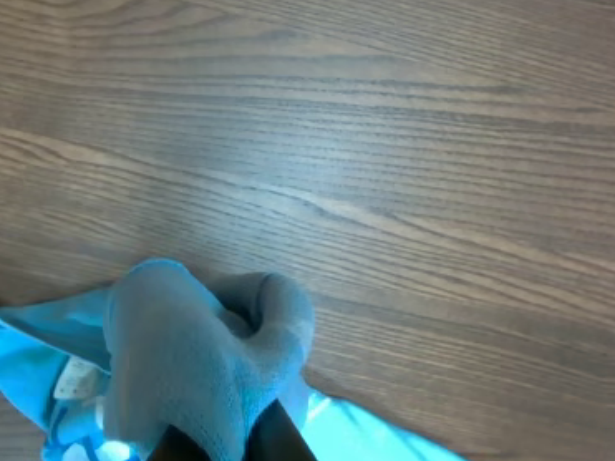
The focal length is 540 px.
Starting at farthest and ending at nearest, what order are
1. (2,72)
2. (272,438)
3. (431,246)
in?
(431,246)
(2,72)
(272,438)

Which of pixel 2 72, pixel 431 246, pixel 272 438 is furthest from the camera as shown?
pixel 431 246

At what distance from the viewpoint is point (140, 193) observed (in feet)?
1.262

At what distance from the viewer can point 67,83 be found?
37.2 cm

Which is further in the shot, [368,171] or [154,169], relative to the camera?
[368,171]

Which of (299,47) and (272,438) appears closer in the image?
(272,438)

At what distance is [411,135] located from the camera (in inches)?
16.92

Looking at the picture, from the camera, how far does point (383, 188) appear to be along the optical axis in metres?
0.425

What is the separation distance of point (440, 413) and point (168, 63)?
0.340m

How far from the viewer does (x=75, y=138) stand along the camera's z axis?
1.227ft

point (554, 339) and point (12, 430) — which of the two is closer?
point (12, 430)

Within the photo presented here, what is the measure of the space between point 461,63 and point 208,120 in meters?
0.205

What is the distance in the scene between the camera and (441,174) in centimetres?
43.5

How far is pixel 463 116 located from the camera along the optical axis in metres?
0.439

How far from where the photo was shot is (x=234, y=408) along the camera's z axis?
0.279ft

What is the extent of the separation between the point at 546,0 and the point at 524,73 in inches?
2.47

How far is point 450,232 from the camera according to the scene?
1.435 ft

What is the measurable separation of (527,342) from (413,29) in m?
0.263

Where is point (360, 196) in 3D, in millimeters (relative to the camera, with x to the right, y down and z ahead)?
(39, -26, 421)

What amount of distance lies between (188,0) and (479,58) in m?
0.232

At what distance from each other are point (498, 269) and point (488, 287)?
16 millimetres

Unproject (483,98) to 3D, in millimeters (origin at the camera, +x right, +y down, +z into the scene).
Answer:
(137, -104, 443)

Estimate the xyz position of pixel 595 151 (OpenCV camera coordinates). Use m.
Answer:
(0.230, -0.064, 0.464)
